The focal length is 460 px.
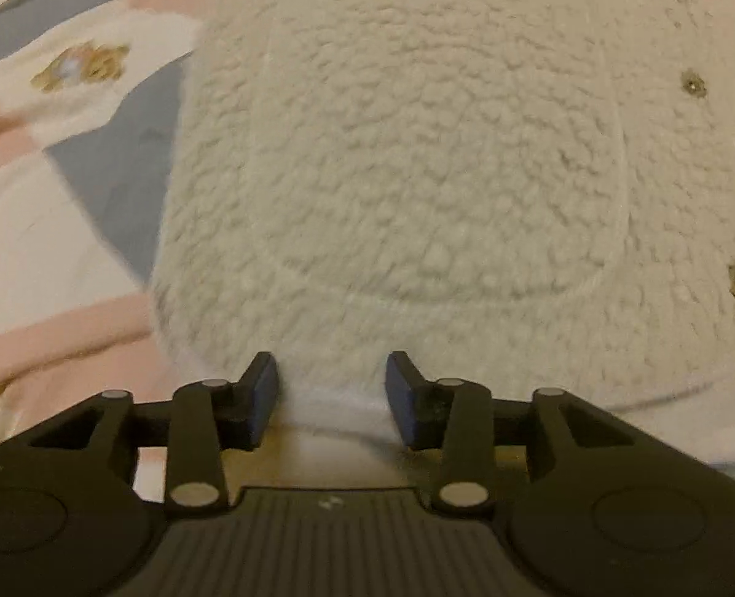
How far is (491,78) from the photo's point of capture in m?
0.16

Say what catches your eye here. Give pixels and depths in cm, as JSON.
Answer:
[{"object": "checked quilt", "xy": [1, 119], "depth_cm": 21.4}]

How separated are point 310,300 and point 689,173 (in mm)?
160

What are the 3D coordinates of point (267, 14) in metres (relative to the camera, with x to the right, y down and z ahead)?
(-0.046, -0.133, 0.179)

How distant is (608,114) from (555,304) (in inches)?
3.25

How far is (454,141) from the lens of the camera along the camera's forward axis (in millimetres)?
158

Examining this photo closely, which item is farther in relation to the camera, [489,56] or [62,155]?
[62,155]

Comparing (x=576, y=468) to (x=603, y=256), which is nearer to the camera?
(x=576, y=468)

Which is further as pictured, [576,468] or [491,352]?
[491,352]

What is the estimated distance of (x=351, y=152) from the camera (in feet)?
0.53

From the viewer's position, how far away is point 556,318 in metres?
0.14

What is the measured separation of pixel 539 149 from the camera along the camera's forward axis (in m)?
0.15

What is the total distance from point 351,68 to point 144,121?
116mm

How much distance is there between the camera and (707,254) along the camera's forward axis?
0.14m

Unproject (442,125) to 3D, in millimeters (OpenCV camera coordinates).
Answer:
(29, -64, 160)

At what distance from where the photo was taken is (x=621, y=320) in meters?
0.14

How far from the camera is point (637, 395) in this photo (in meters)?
0.13

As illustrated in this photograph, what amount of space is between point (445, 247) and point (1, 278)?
0.23m
